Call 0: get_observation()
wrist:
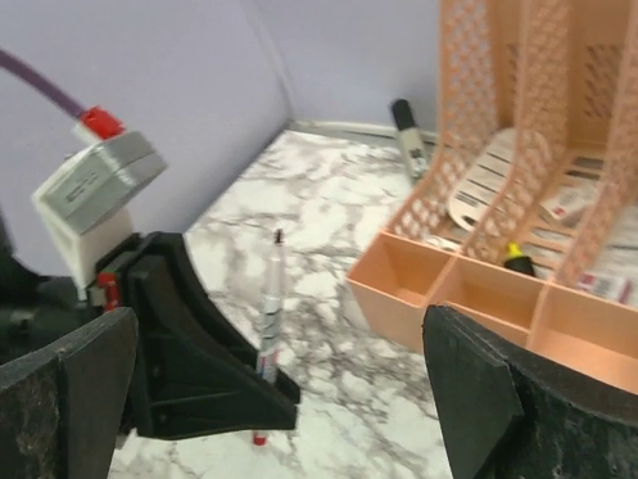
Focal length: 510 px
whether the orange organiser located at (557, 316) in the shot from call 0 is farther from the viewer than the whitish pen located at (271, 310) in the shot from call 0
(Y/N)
Y.
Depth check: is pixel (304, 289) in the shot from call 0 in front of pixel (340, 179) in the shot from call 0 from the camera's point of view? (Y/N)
Y.
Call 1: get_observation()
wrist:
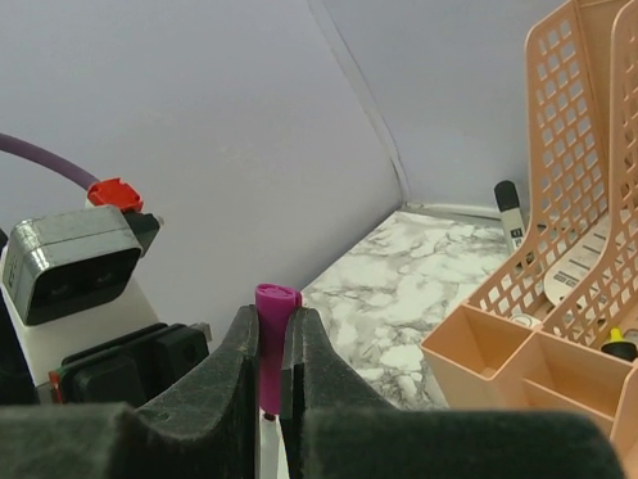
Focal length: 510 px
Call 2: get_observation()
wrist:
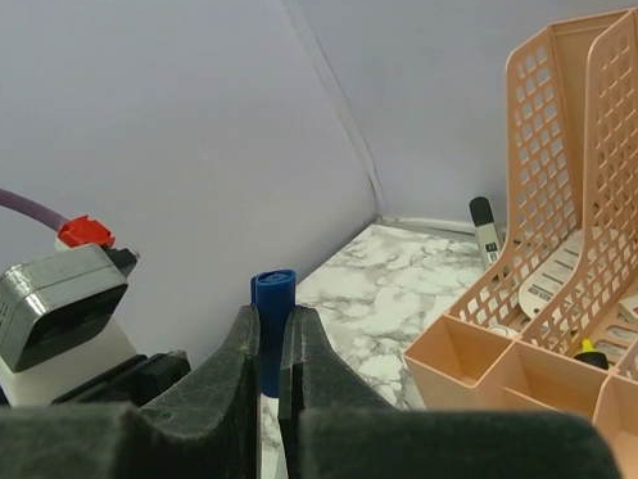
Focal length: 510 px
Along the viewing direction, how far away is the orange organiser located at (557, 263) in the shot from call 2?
0.581m.
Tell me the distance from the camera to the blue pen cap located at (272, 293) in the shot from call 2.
0.140m.
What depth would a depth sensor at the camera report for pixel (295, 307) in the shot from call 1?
0.137m.
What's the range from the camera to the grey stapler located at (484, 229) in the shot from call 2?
0.674m.
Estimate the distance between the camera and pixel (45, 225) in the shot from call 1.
0.176m.
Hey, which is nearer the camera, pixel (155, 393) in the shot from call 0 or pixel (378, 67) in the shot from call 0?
Pixel (155, 393) in the shot from call 0.
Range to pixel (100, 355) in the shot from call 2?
0.215m.
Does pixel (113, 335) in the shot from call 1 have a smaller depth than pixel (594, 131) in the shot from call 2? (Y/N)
Y.
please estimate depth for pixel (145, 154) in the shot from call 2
0.697m.
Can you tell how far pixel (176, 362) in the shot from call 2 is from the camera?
0.224m.
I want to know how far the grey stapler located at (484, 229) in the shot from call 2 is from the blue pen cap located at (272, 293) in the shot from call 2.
0.583m.
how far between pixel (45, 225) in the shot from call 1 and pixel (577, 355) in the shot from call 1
0.384m.
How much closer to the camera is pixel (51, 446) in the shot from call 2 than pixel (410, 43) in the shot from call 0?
0.613m.
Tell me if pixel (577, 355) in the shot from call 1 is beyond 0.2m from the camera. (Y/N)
Y.
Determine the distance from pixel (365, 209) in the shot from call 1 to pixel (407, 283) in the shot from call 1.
0.229m.
